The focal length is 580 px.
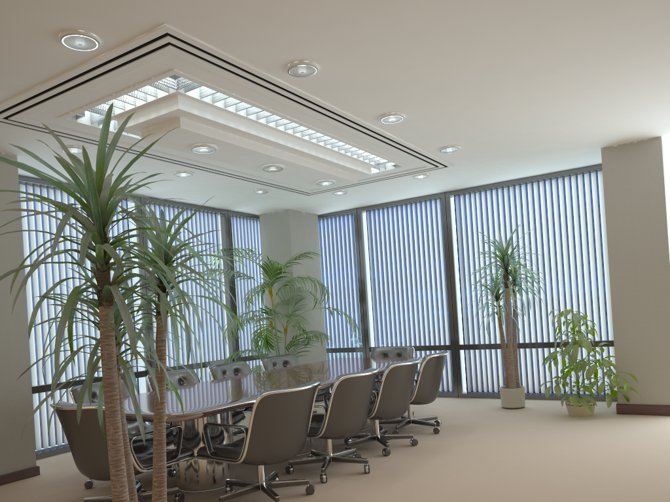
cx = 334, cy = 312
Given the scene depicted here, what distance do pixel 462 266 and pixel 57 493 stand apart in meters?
6.05

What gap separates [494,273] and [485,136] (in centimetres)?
232

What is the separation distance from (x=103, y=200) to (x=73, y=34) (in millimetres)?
2032

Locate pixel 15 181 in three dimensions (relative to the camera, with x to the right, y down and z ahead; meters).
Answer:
(-3.02, -1.24, 5.45)

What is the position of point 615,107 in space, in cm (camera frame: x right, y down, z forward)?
(253, -185, 520)

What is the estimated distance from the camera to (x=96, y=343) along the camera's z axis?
191 centimetres

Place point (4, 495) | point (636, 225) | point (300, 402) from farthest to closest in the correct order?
1. point (636, 225)
2. point (4, 495)
3. point (300, 402)

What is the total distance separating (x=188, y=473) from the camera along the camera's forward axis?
461 centimetres

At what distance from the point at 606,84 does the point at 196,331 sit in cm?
593

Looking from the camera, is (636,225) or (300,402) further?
(636,225)

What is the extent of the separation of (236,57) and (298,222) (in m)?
5.48

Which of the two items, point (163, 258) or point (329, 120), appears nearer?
point (163, 258)

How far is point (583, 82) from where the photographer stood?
4.56 meters

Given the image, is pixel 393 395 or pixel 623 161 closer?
pixel 393 395

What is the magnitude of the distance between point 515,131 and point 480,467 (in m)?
3.28

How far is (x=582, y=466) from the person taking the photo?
15.1 feet

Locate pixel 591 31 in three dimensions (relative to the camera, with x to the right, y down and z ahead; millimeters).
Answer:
(1641, -1799, 3686)

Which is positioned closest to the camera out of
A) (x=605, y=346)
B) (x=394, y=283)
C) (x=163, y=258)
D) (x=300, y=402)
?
(x=163, y=258)

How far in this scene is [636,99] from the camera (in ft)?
16.5

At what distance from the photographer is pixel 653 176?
20.7 feet

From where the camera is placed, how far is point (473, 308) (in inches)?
333

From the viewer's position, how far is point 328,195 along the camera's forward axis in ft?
27.0

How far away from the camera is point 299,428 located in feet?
13.5
